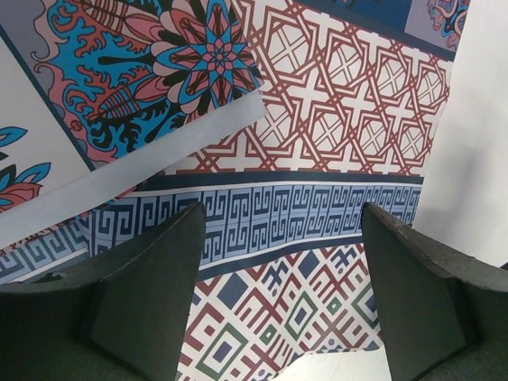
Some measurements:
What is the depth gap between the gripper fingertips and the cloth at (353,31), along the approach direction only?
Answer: Approximately 3.9 in.
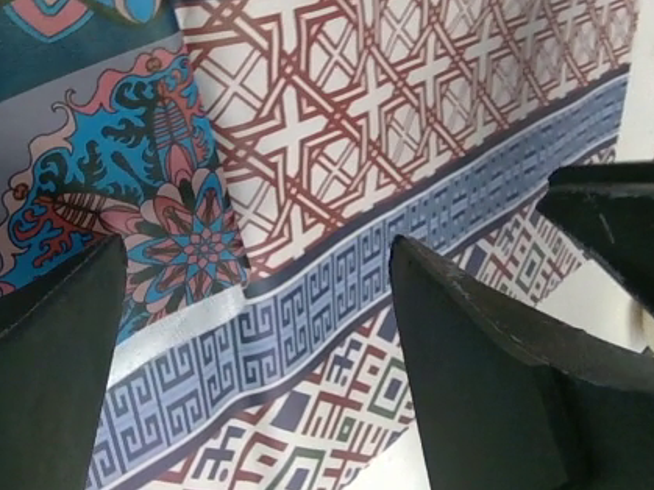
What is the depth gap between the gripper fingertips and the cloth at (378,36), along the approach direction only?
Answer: Approximately 3.2 in.
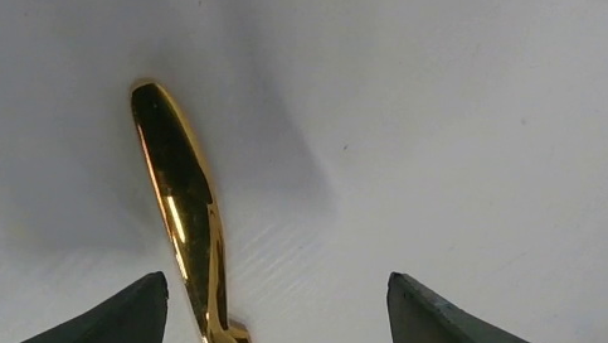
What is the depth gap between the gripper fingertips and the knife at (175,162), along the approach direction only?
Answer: Approximately 0.9 in.
